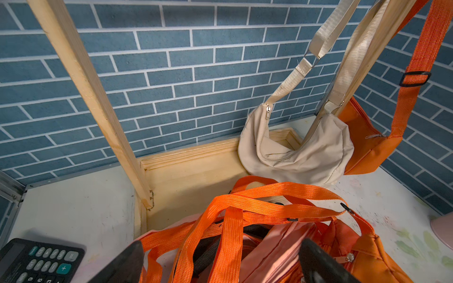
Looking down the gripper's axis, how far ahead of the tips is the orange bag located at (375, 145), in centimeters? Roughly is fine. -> 24 centimeters in the pointing direction.
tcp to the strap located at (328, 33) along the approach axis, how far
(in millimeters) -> 313 millimeters in the pointing direction.
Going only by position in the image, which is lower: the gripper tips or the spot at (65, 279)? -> The spot at (65, 279) is lower in the image.
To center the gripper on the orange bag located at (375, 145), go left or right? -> The answer is right.
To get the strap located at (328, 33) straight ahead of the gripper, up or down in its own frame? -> In the gripper's frame, the vertical direction toward the strap located at (328, 33) is up.
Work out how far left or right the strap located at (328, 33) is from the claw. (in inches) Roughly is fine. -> Close to 8 inches right.
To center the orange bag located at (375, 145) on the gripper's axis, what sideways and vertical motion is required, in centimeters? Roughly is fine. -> The gripper should go 32 centimeters right and 5 centimeters down.
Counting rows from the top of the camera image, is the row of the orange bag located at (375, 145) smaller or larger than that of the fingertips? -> The row number is smaller for the orange bag located at (375, 145).
